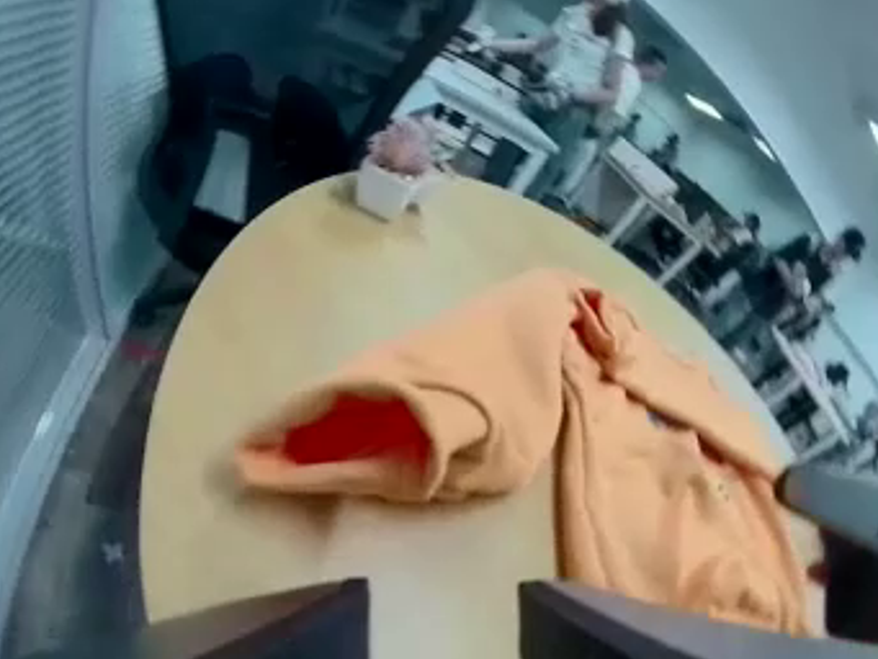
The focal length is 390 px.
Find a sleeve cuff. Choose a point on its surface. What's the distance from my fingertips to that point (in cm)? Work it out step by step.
Where the fingertips would meet: pixel (480, 568), depth ≈ 11.0 cm
Sleeve cuff: pixel (372, 436), depth ≈ 17.5 cm
Ahead = object depth - fingertip depth = 17.5 - 11.0 = 6.5 cm
Right of the fingertips ≈ -4.5 cm
Down from the fingertips ≈ -3.2 cm
Straight-line distance = √(ahead² + right² + down²) = √(6.5² + (-4.5)² + (-3.2)²) = 8.5 cm
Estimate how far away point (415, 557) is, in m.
0.177
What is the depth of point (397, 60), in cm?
44.8
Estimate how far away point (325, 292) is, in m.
0.257
